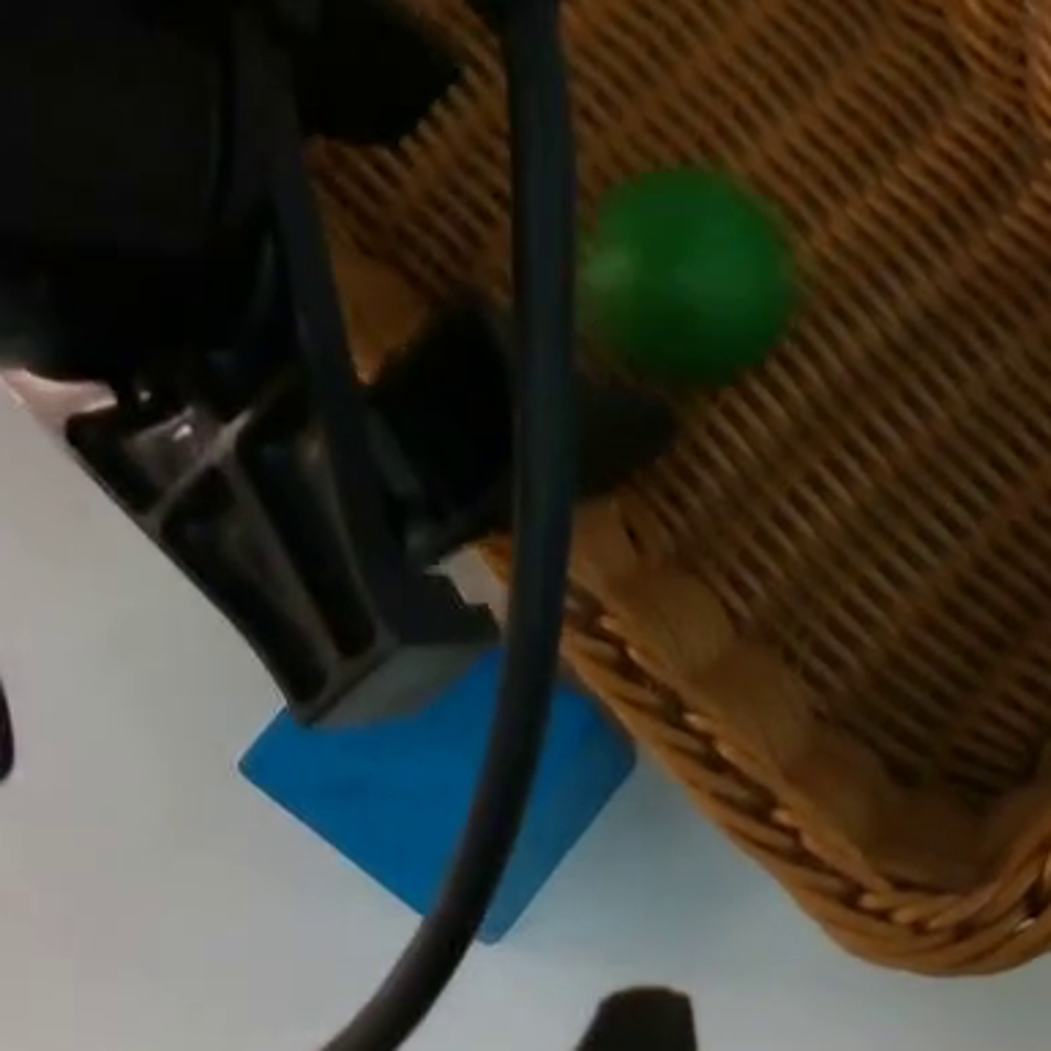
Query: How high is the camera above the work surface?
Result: around 0.346 m
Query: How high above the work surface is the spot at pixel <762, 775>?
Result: around 0.063 m
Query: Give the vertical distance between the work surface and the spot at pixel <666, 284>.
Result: around 0.048 m
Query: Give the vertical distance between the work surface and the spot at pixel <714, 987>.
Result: around 0.000 m
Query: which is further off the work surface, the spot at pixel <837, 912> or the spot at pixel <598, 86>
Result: the spot at pixel <837, 912>
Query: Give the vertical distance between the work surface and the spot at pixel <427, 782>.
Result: around 0.049 m
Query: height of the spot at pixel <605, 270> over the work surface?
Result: around 0.047 m
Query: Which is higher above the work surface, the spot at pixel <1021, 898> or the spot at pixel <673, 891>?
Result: the spot at pixel <1021, 898>
